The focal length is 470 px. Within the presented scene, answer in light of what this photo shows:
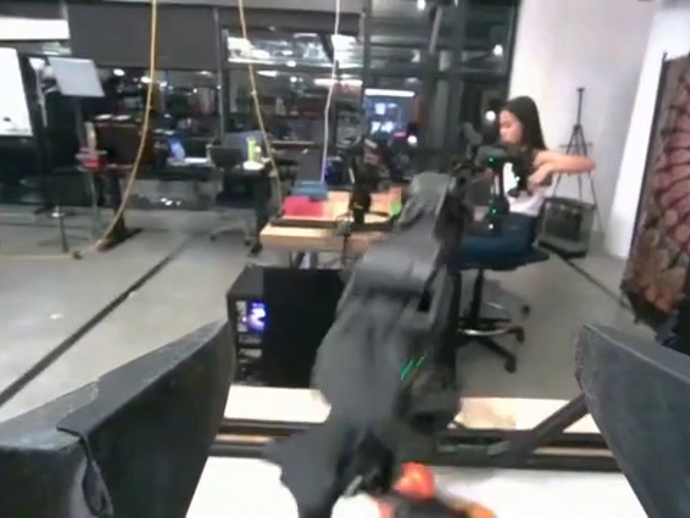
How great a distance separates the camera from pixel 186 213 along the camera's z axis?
5.056 m

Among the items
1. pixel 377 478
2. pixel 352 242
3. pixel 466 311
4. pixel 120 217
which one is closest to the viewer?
pixel 377 478

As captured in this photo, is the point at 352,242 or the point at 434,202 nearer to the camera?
the point at 434,202

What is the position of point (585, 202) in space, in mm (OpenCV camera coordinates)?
(2629, -619, 4984)

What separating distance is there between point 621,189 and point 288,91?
3.587m

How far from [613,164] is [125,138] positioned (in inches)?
193.01

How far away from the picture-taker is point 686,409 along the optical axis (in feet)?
0.234

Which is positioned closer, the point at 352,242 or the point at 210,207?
the point at 352,242

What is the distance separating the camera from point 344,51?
4441mm

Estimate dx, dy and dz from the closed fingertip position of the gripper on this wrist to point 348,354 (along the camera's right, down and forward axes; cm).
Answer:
(-1.1, 4.9, 22.6)

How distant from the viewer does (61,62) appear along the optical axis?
13.036ft

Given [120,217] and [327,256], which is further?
[120,217]

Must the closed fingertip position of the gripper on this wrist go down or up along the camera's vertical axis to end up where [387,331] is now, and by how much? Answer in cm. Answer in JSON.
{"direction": "down", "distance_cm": 3.3}

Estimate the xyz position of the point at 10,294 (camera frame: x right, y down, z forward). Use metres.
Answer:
(-2.377, 0.251, 3.358)

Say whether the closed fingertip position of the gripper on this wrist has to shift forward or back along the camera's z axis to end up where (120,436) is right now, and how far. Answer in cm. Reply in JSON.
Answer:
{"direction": "back", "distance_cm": 4.2}

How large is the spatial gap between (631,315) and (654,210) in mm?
803

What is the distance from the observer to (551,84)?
4.919m

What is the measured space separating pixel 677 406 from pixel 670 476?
0.042 ft

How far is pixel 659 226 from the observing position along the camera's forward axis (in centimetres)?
314.5

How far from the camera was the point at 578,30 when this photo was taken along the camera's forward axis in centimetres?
471.4

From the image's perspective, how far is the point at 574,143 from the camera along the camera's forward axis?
16.404ft

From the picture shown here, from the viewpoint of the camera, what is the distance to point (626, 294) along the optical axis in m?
3.574

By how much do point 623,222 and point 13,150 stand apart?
6.053 meters

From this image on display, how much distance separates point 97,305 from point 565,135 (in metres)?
4.780

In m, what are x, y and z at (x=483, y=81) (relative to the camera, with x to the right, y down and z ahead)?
(1.509, -1.928, 5.013)

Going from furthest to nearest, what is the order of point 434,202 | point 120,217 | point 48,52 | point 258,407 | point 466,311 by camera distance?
point 120,217 → point 48,52 → point 466,311 → point 258,407 → point 434,202

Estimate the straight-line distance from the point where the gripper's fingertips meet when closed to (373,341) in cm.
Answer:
23.1
